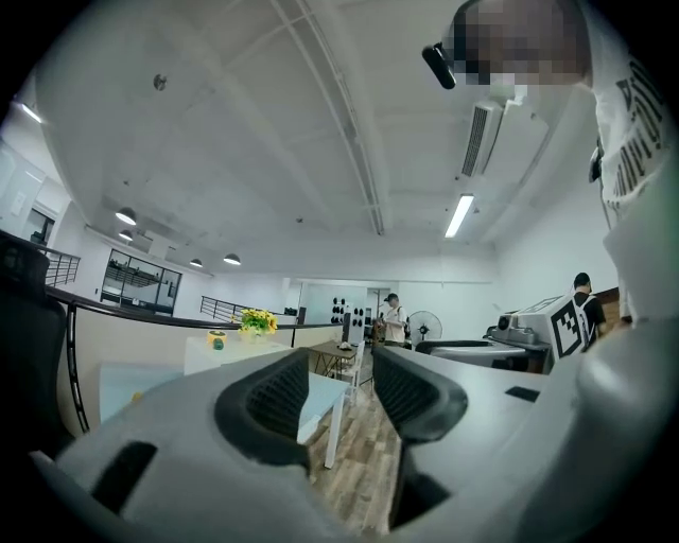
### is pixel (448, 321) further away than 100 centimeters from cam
Yep

